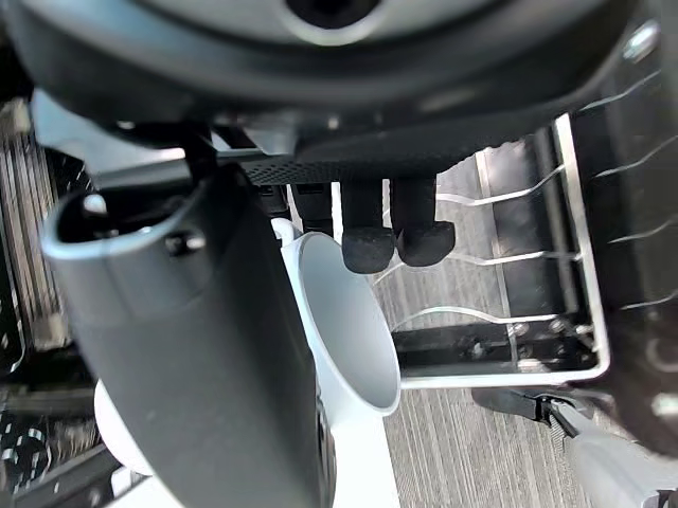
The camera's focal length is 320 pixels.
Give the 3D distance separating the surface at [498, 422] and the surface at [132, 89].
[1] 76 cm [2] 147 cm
1

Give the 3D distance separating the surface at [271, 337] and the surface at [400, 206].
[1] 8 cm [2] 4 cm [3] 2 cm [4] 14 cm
1

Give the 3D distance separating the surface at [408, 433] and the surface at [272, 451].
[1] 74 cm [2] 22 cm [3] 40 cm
1

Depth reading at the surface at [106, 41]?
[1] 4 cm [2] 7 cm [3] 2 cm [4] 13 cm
1

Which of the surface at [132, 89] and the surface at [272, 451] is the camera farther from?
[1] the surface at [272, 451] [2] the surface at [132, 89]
1

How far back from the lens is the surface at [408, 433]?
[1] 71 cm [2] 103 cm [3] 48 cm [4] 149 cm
1

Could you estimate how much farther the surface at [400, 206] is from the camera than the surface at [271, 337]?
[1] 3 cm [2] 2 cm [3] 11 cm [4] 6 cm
4

